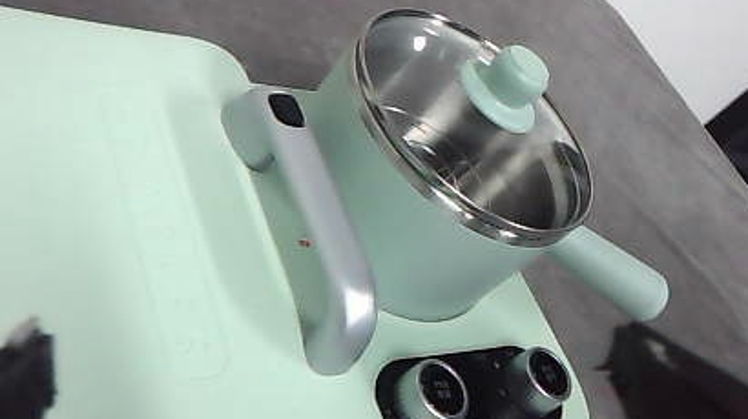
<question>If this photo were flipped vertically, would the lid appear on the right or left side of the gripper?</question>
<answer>right</answer>
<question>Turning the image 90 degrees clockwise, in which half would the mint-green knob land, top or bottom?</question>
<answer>bottom</answer>
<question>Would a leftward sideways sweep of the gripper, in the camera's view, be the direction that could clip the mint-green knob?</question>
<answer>no</answer>
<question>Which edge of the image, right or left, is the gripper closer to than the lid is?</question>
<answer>left</answer>
